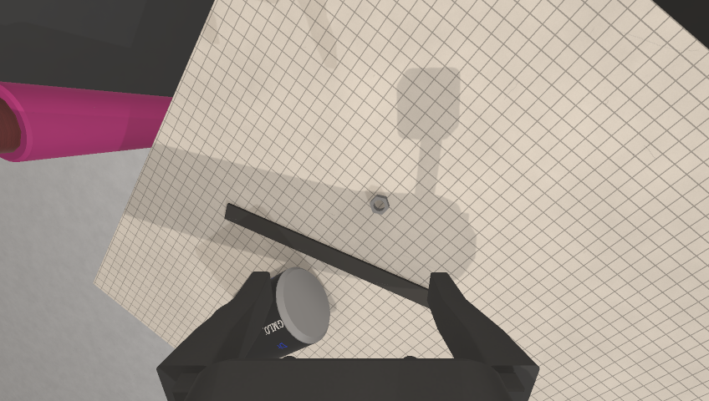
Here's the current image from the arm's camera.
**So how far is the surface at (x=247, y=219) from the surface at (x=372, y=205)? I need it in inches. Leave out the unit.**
5.4

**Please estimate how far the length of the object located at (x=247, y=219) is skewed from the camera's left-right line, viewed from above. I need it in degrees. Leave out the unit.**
20

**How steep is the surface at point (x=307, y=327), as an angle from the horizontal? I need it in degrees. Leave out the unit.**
90

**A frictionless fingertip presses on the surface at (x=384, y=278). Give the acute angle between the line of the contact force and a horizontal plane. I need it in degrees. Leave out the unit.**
90

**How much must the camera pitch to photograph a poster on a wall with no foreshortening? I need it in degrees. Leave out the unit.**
69

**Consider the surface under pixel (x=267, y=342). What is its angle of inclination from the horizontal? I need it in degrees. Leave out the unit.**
3

